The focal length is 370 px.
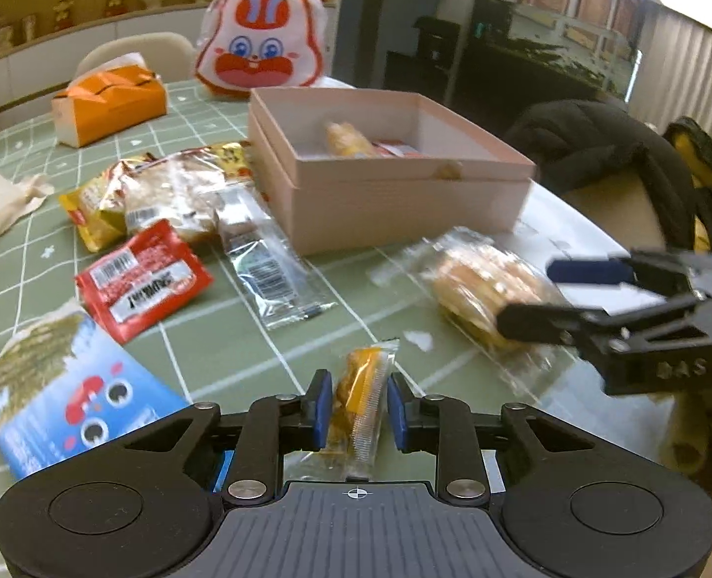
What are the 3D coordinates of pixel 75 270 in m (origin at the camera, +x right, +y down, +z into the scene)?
(-0.194, -0.013, 0.203)

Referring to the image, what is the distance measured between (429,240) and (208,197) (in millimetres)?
162

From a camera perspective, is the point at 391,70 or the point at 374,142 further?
the point at 391,70

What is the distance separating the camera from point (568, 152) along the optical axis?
58.9 centimetres

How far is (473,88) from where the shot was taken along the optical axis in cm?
195.5

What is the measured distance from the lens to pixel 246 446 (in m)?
0.074

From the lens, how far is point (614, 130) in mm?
523

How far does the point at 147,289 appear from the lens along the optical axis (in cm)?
18.9

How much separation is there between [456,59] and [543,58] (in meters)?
0.561

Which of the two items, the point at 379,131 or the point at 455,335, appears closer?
the point at 455,335

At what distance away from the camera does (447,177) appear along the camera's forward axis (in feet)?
0.831

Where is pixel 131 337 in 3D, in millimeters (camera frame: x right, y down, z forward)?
(-121, 26, 172)

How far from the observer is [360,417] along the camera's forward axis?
0.133 m

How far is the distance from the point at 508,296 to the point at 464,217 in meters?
0.119

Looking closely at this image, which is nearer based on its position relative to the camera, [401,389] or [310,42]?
[401,389]

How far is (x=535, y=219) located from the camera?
33.3cm

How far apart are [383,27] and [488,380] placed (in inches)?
122.56
